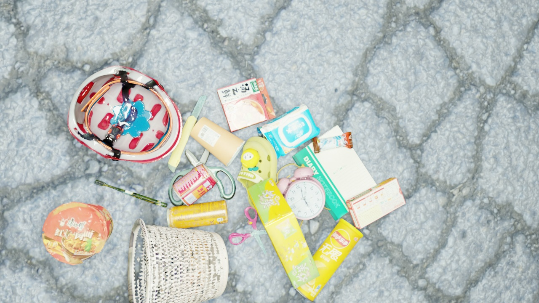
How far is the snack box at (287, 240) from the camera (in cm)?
89.7
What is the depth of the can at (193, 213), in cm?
96.0
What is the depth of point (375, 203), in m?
0.995
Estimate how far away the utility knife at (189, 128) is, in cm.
97.8
